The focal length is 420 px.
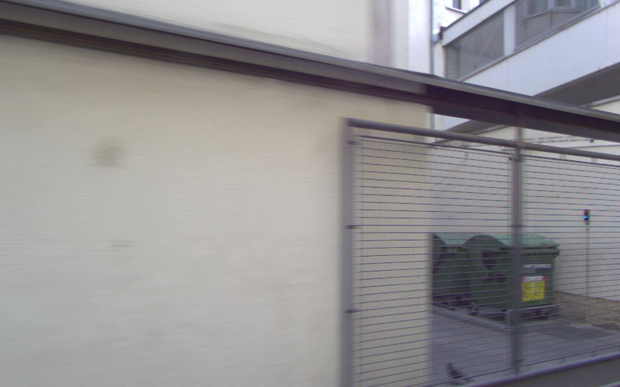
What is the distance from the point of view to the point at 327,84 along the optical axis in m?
2.47

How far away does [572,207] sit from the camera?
23.9 feet

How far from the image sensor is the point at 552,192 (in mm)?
7588

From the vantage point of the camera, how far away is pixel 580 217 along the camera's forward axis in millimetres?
7109

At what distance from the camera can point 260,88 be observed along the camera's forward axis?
2320 mm

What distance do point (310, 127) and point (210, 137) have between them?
0.59 metres

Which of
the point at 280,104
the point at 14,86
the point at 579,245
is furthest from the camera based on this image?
the point at 579,245

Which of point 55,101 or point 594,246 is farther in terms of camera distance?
point 594,246

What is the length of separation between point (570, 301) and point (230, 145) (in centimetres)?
734

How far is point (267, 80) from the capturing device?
2.33 meters

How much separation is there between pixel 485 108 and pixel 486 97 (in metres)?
0.07

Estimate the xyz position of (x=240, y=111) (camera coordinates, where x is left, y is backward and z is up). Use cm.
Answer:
(38, -227, 43)

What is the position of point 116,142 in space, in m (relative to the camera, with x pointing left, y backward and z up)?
(0.93, -2.00, 0.23)

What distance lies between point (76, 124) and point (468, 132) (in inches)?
92.6

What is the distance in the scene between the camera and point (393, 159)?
2664mm

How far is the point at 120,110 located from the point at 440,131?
1.91m

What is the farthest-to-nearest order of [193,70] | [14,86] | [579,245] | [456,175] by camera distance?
[456,175] > [579,245] > [193,70] > [14,86]

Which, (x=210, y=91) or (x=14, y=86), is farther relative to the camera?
(x=210, y=91)

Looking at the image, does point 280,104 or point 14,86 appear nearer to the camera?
point 14,86

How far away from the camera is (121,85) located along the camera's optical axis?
2006 mm

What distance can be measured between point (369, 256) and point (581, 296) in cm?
629

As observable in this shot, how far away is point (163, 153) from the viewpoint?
2086 mm

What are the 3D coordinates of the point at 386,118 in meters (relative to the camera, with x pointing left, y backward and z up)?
(-0.49, -2.67, 0.46)
